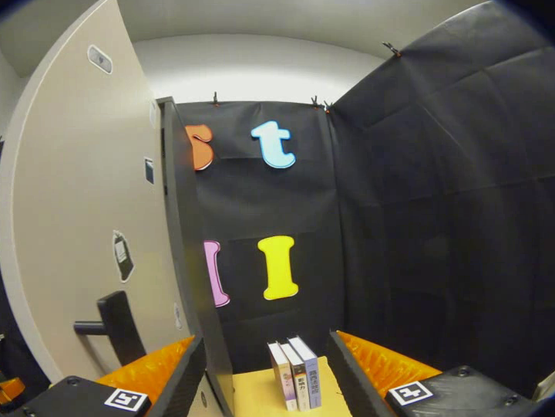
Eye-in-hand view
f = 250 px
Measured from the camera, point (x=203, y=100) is 1.107m away.
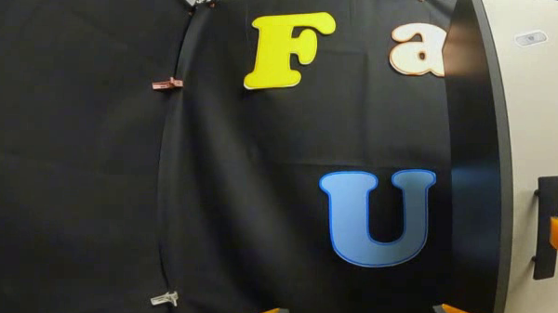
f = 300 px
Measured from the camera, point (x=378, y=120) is 0.747m away.
